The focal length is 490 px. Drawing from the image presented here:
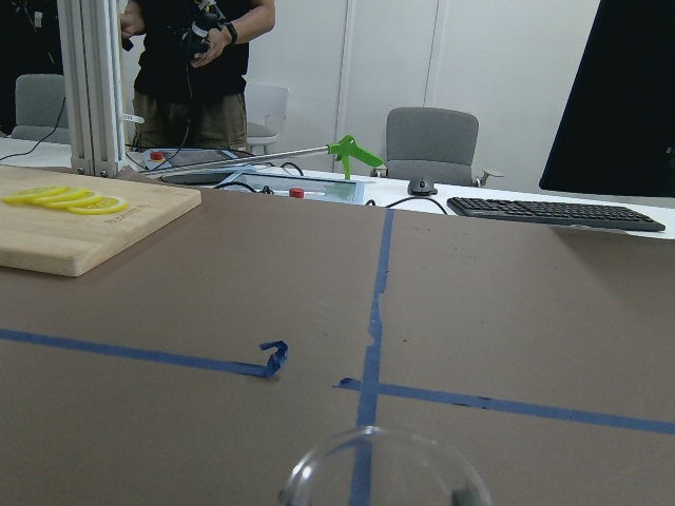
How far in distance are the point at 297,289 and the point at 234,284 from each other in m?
0.052

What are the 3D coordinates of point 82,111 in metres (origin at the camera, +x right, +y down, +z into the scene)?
(-0.331, -0.181, 0.629)

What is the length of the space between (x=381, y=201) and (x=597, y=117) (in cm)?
51.1

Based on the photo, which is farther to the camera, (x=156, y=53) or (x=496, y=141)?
(x=496, y=141)

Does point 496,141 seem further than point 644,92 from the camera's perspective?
Yes

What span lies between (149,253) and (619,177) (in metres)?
0.638

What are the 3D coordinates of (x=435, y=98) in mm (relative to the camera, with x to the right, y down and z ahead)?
(478, -759, 2419)

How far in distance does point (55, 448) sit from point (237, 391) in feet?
0.296

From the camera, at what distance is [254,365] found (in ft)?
0.974

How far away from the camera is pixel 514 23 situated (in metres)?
2.274

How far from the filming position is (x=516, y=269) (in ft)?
1.601

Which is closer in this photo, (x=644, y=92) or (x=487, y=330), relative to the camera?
(x=487, y=330)

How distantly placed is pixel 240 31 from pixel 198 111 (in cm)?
29.3

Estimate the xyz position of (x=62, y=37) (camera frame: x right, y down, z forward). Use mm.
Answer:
(-342, -265, 602)

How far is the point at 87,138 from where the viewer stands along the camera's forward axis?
2.103 ft

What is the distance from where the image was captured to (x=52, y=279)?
0.381m

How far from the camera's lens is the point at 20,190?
0.514 metres

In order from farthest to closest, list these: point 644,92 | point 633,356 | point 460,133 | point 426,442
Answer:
point 460,133
point 644,92
point 633,356
point 426,442

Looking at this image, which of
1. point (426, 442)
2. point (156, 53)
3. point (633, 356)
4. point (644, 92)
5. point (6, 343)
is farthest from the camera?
point (156, 53)

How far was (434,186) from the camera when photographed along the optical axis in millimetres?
1201

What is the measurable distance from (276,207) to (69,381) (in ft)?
1.248

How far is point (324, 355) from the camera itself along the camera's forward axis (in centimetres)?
31.5

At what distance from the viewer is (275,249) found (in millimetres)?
483
